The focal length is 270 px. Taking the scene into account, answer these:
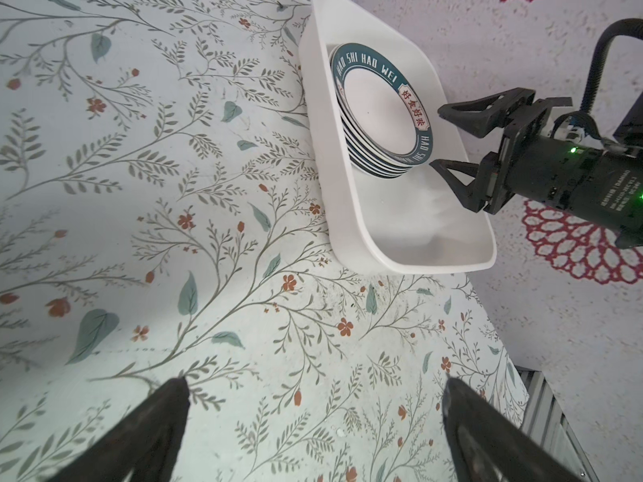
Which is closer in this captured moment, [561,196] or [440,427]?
[561,196]

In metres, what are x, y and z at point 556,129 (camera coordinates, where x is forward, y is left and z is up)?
(0.252, -0.219, 0.097)

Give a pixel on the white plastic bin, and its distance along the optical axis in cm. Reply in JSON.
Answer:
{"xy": [411, 233], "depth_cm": 38.6}

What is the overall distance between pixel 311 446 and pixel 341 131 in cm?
27.1

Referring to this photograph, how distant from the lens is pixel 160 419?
0.257 ft

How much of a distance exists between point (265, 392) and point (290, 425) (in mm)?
35

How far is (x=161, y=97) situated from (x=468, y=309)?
46.6 cm

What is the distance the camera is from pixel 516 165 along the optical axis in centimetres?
26.9

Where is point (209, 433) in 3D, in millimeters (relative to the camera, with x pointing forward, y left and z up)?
(195, 81, -130)

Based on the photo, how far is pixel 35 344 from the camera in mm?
158

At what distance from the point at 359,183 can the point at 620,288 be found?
1.243 ft

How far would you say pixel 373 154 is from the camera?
1.070 ft

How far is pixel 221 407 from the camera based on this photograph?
0.204 meters

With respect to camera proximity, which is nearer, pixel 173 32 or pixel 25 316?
pixel 25 316

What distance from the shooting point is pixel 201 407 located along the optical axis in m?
0.197

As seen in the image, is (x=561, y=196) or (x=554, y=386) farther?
(x=554, y=386)

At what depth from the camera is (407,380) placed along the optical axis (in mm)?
310

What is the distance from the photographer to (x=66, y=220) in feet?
0.596
